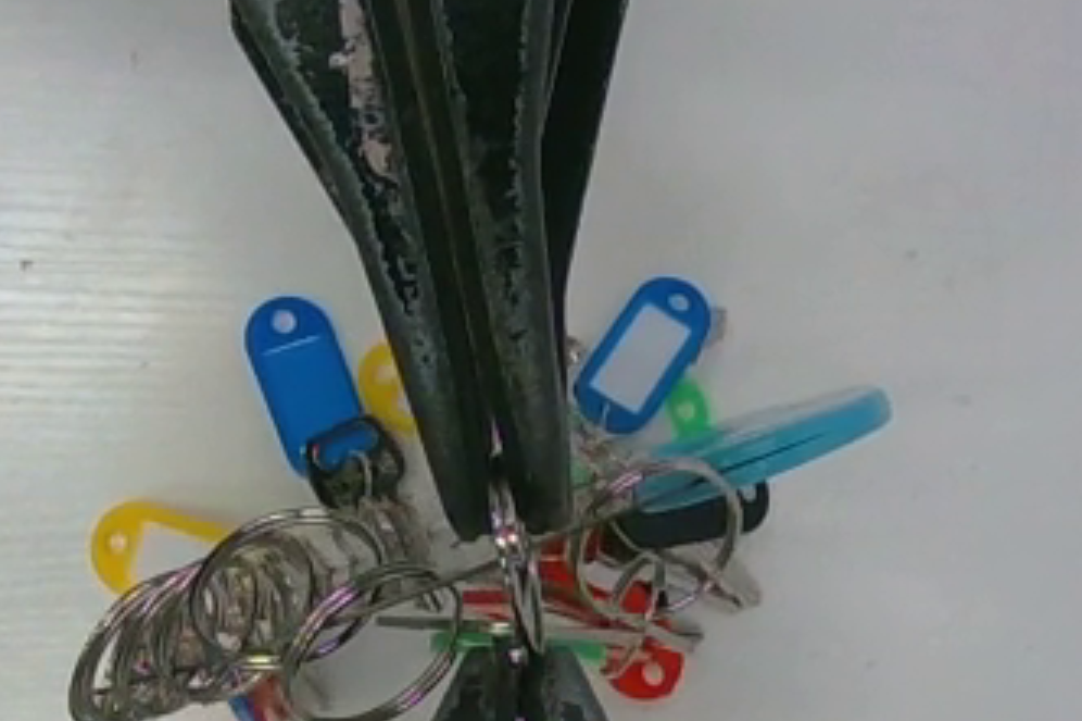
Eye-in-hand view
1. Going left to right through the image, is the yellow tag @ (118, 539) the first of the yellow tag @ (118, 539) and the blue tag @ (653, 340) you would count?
yes
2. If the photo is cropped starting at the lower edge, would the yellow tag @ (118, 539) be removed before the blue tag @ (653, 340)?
yes
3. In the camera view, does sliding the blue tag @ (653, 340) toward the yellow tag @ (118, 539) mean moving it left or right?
left
